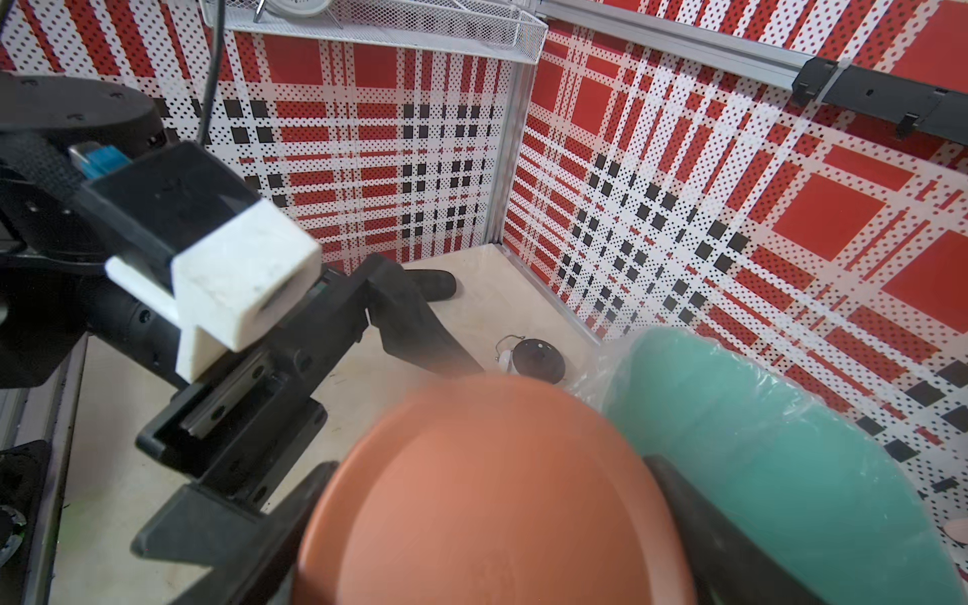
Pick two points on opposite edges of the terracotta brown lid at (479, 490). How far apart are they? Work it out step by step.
Physical span ~ 7.6 cm
Endpoints: (325, 490), (659, 490)
Span in the image = 659 - 325 = 334 px
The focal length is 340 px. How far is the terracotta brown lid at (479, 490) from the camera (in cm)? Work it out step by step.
Depth = focal length * physical span / span in the image = 340 * 7.6 / 334 = 7.7 cm
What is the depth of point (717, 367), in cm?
31.0
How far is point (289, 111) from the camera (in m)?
0.508
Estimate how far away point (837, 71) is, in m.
0.317
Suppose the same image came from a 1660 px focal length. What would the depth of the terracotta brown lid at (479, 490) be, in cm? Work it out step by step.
Depth = focal length * physical span / span in the image = 1660 * 7.6 / 334 = 37.8 cm
